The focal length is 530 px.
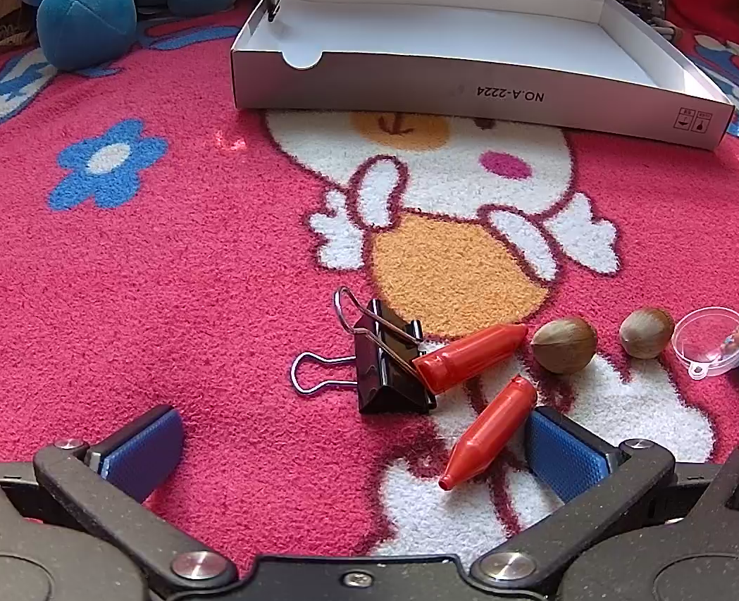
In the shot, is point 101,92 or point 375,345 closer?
point 375,345

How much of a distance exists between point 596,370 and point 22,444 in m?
0.19

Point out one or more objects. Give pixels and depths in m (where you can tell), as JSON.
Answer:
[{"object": "black binder clip", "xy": [388, 363], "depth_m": 0.146}, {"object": "white shallow box", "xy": [430, 84], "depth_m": 0.255}, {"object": "clear half-capsule", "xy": [711, 344]}]

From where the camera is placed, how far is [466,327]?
0.577 feet

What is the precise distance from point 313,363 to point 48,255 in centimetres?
12.6

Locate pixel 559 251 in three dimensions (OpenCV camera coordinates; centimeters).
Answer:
(7.7, -2.0, 20.3)

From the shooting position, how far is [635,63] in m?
0.36

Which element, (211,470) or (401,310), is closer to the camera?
(211,470)

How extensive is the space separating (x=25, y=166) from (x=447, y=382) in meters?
0.24

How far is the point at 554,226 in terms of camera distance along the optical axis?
0.698 feet

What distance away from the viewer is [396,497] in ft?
0.44

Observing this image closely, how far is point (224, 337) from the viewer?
0.555 ft

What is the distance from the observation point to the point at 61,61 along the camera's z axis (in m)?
0.30

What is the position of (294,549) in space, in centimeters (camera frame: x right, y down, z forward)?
(-1.9, 6.4, 12.5)

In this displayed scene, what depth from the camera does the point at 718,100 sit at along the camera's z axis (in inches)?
9.83

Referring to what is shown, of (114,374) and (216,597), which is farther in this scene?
(114,374)

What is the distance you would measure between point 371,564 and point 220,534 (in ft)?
0.26

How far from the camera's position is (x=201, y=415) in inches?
5.89
